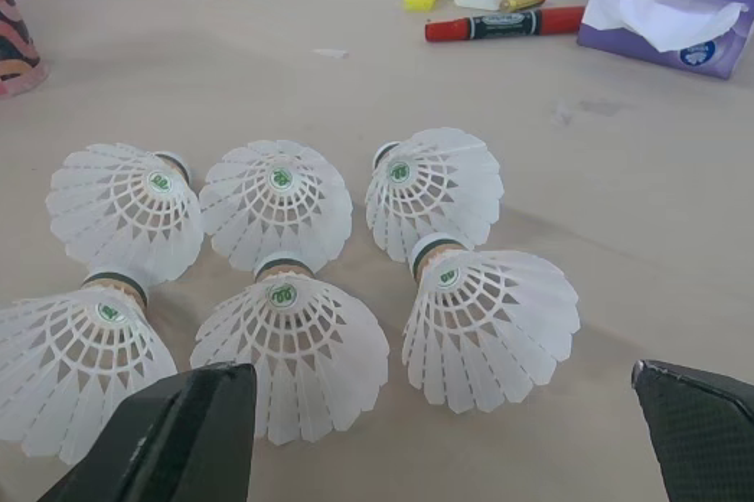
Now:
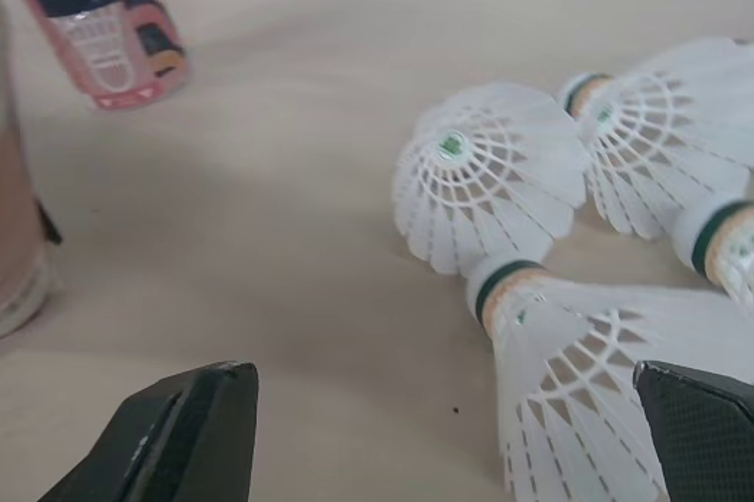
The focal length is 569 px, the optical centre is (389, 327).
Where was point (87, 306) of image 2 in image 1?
out of view
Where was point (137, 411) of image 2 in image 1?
on the gripper
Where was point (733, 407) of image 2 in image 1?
on the gripper
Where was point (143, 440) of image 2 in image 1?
on the gripper
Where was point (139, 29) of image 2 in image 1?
out of view
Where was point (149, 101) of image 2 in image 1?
out of view
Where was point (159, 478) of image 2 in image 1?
on the gripper
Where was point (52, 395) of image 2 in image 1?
out of view
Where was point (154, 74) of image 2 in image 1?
out of view
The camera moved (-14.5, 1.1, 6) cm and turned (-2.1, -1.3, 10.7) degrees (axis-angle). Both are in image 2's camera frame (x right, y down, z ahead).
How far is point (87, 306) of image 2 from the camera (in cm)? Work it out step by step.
In image 1: out of view, so can't triangulate
Depth by eye ≈ 20.8 cm
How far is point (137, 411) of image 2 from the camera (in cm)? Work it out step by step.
In image 1: it moves with the camera, so can't triangulate
Depth by eye ≈ 7.1 cm
